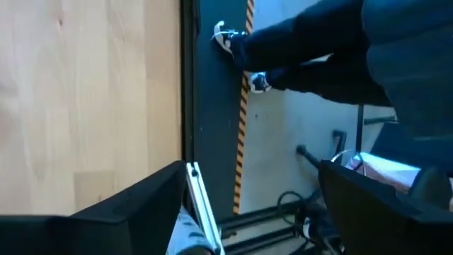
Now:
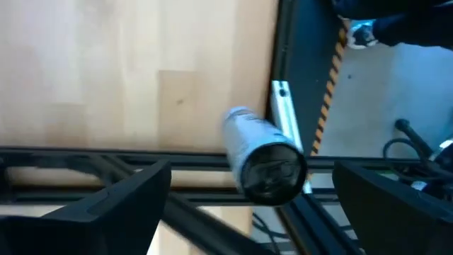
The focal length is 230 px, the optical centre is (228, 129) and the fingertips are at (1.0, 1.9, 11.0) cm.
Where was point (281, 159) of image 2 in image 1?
out of view
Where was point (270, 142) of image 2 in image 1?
[185, 247]
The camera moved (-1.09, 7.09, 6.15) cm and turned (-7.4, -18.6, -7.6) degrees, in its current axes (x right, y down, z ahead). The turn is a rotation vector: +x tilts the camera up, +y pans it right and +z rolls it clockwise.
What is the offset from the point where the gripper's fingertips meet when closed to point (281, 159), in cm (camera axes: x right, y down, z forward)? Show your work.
Same point in image 1: out of view, so can't triangulate
Depth by eye ≈ 17.3 cm
Right of the camera = (x − centre x) × depth ÷ focal length = (281 − 228) × 17.3 ÷ 230 = 4.0 cm
Down from the camera = (y − centre y) × depth ÷ focal length = (159 − 129) × 17.3 ÷ 230 = 2.3 cm
Offset = (right, down, depth) − fingertips = (4.0, 2.3, 17.3) − (1.0, 1.9, 11.0) = (3.0, 0.4, 6.3) cm
Is that point where the fingertips would close? no
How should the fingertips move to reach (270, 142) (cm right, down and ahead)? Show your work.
Same point in image 1: (185, 247)
Lens distortion: small
Without the rotation = (185, 247) rotated by (7.4, 18.6, 7.6) degrees = (248, 209)
Disparity in y = 209 − 142 = 67 px
Pixels from centre = 209 − 129 = 80 px
Depth = (focal length × move down − pixels from centre × move ahead) ÷ disparity = (230 × 7.09 − 80 × 6.15) ÷ 67 = (1630.7 − 492) ÷ 67 = 1138.7 ÷ 67 = 17.0 cm
Right of the camera = (x − centre x) × depth ÷ focal length = (270 − 228) × 17.0 ÷ 230 = 3.1 cm
Down from the camera = (y − centre y) × depth ÷ focal length = (142 − 129) × 17.0 ÷ 230 = 1.0 cm
Offset = (right, down, depth) − fingertips = (3.1, 1.0, 17.0) − (1.0, 1.9, 11.0) = (2.1, -0.9, 6.0) cm
Is that point where the fingertips would close? no
